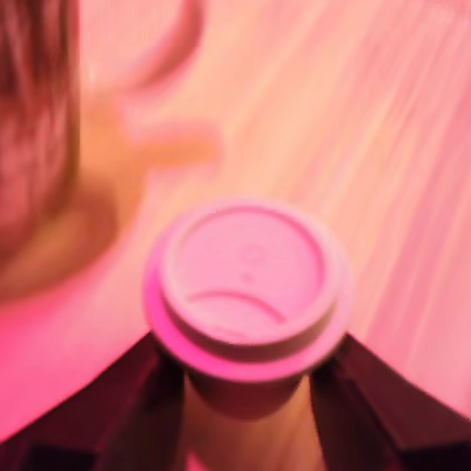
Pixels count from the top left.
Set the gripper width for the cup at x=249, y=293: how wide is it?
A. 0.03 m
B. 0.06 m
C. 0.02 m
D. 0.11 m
A
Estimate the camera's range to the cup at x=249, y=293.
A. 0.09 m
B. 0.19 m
A
